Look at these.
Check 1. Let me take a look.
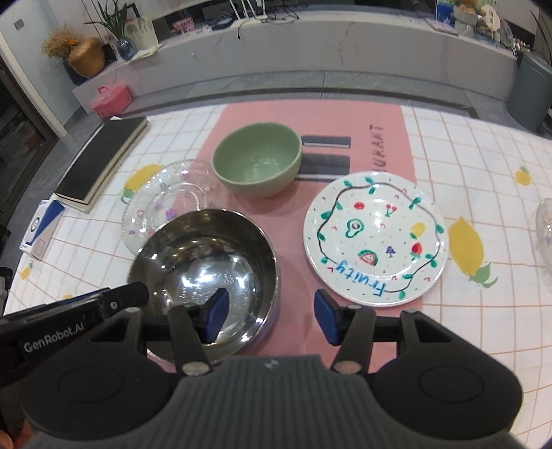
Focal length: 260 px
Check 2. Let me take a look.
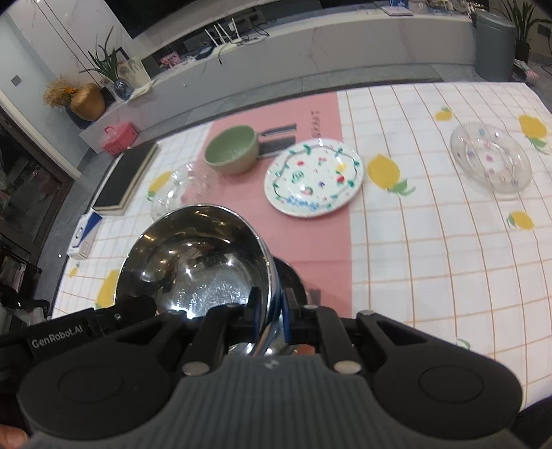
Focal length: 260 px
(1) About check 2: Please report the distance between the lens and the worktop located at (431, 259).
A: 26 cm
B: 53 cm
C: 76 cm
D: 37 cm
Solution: A
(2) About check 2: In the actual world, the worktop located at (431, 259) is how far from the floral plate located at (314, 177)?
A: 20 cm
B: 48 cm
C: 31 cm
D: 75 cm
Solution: A
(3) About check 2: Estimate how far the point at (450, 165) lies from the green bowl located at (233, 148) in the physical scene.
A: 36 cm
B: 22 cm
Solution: A
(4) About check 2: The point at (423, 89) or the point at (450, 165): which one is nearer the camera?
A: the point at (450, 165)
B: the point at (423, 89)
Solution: A
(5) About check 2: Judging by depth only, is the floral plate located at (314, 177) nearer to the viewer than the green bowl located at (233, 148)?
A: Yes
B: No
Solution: A
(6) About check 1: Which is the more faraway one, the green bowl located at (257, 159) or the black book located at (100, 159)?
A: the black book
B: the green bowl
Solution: A
